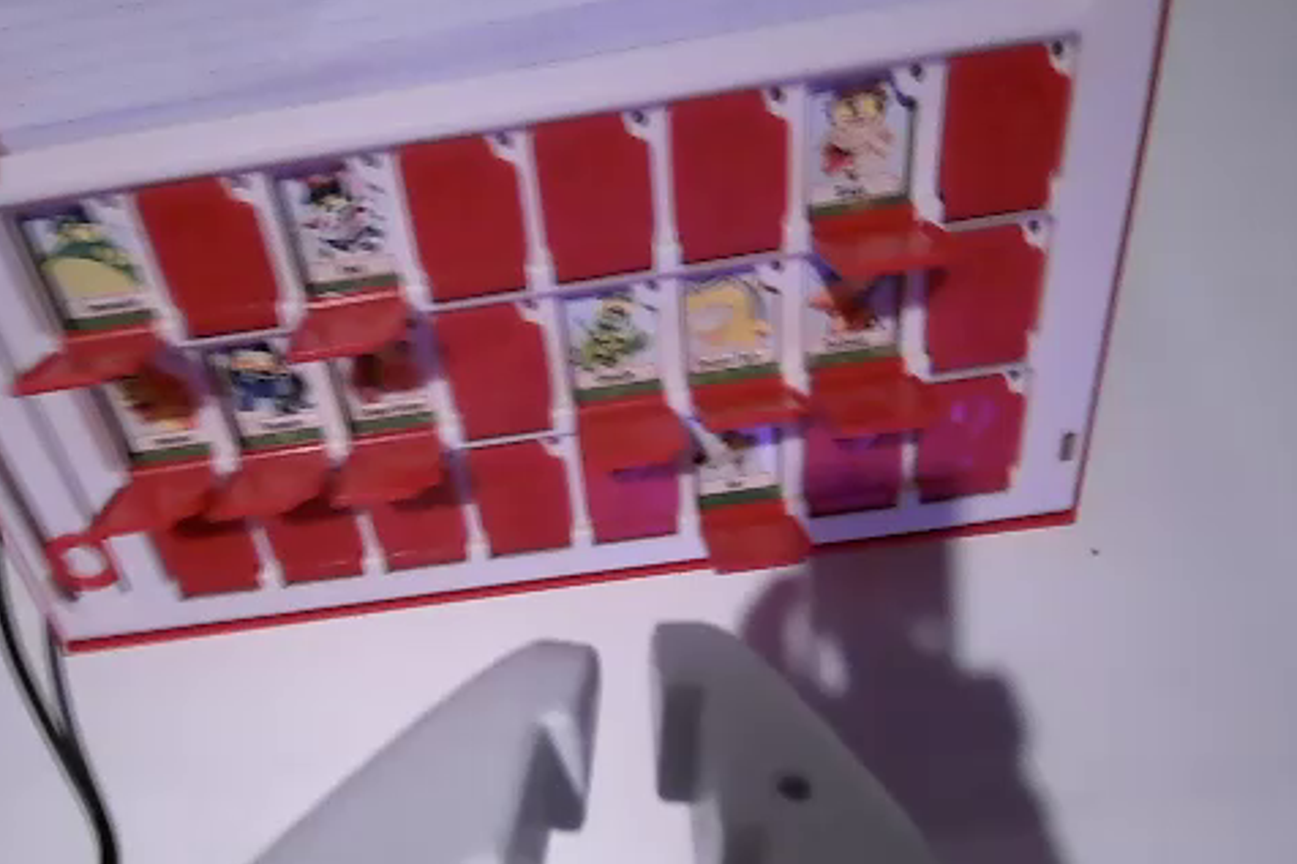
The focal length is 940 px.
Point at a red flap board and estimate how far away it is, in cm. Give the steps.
Pixel: (461, 186)
Opposite edges: (453, 140), (476, 296)
Span in pixels = √((476 − 453)² + (296 − 140)²) = 158 px
Actual span ≈ 3.6 cm
Depth = focal length × actual span / span in pixels = 940 × 3.6 / 158 = 21.4 cm
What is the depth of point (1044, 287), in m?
0.24
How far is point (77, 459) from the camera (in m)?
0.26
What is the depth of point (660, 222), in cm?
22.7
